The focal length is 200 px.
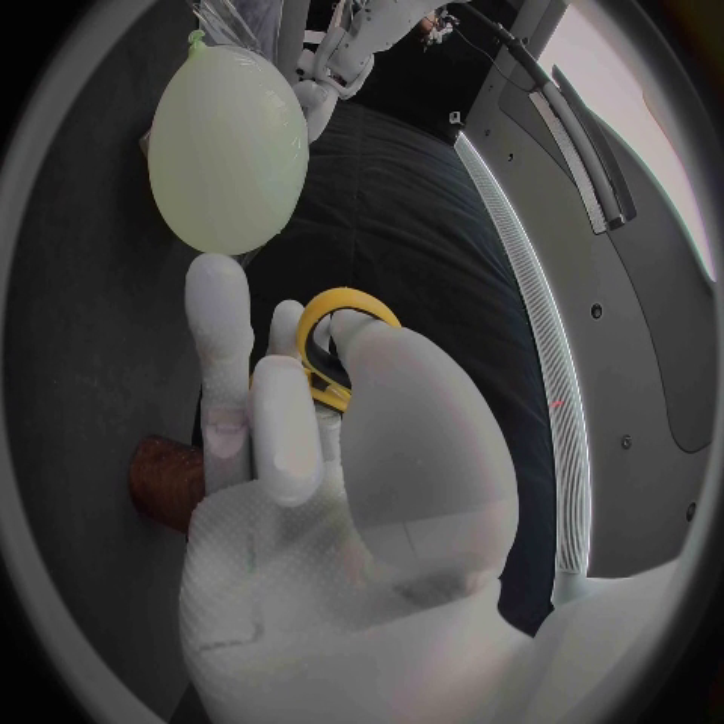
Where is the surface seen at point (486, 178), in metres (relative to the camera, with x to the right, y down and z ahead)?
(1.274, -1.431, 1.434)

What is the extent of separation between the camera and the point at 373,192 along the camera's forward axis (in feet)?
3.442

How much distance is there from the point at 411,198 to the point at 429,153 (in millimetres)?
955

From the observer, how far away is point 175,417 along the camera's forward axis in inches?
8.31

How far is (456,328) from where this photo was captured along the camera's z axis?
3.028 ft

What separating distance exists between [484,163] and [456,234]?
1158 mm

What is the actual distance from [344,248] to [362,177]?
0.569 m

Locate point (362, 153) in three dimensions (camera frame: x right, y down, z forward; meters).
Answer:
(0.047, -1.216, 1.184)

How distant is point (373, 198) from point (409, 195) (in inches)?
12.15

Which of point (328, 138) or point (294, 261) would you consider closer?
point (294, 261)

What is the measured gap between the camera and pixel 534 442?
0.882 meters

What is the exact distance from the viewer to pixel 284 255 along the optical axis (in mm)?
758

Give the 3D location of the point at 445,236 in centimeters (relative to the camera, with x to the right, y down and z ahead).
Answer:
(56.8, -63.7, 112.4)

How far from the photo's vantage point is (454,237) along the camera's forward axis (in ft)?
3.782

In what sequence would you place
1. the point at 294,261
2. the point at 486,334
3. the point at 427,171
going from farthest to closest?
the point at 427,171
the point at 486,334
the point at 294,261

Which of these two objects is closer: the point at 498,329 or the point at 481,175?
the point at 498,329

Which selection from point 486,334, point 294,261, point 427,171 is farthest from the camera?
point 427,171

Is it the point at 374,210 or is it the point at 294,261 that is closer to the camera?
the point at 294,261

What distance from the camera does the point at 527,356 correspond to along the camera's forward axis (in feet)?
3.434

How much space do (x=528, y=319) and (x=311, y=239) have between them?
4.873ft

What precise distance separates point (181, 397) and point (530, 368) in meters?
1.586

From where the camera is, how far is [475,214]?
136.5 cm

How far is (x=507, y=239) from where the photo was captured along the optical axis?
1273mm
